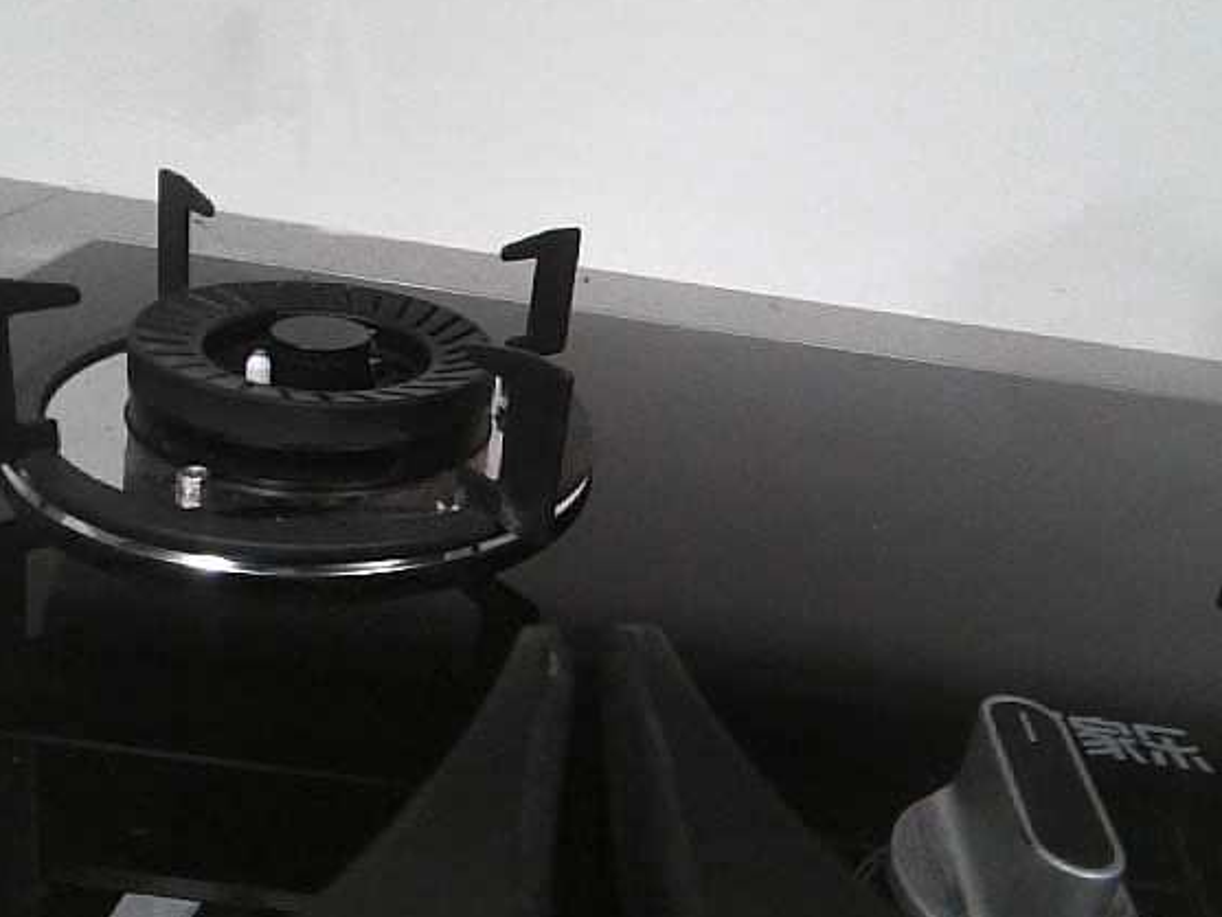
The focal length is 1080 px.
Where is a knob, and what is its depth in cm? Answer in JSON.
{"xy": [1021, 814], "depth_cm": 17.7}
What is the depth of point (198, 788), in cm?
20.7
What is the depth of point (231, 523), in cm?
27.4
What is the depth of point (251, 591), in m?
0.268
